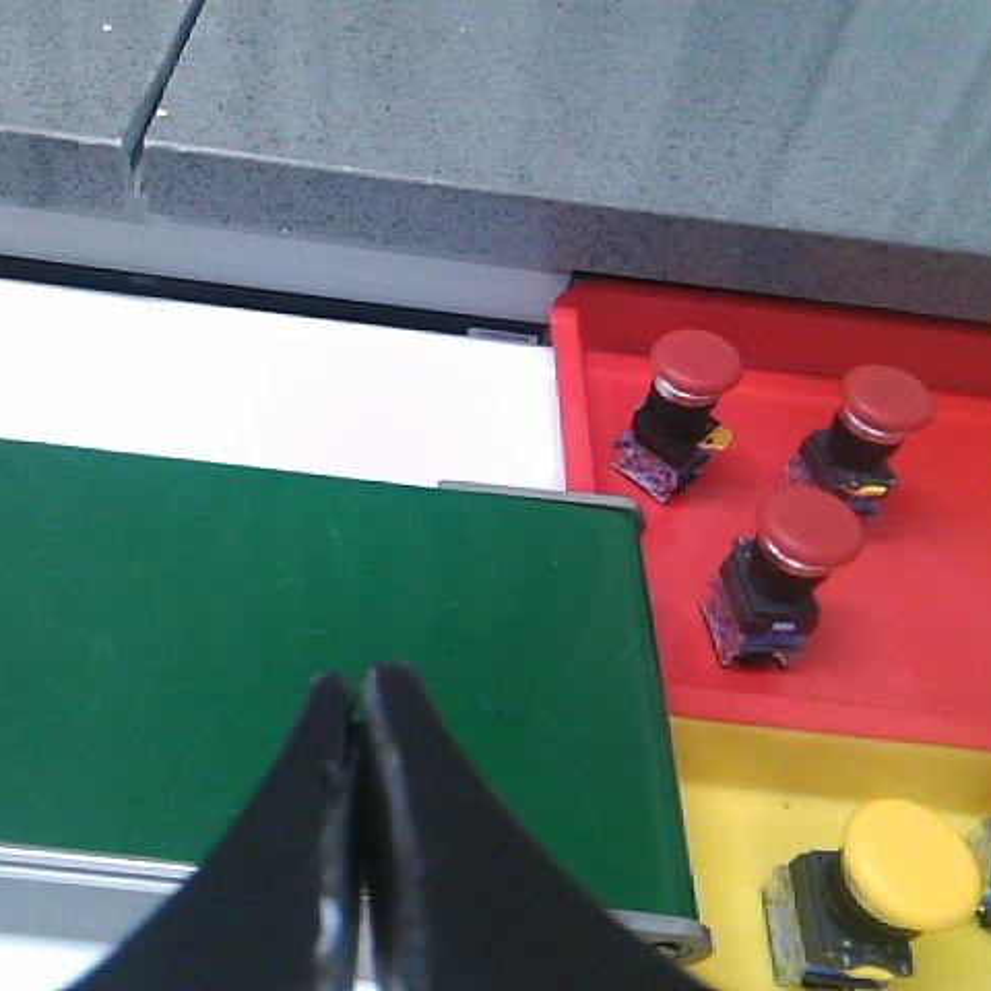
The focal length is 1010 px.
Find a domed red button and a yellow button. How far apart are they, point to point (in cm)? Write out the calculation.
Domed red button: at (696, 362), depth ≈ 42.9 cm
Yellow button: at (907, 866), depth ≈ 29.0 cm
Difference in the image plane ≈ 15.8 cm
Depth difference = 42.9 - 29.0 = 13.9 cm
Straight-line distance = √(difference in the image plane² + depth difference²) = √(15.8² + 13.9²) = 21.0 cm
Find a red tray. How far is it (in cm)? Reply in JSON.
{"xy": [911, 659], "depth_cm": 42.8}
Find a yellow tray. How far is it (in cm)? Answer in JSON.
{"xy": [769, 793], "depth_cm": 38.2}
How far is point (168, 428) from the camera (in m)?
0.486
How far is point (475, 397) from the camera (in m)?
0.520
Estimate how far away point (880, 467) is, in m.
0.442
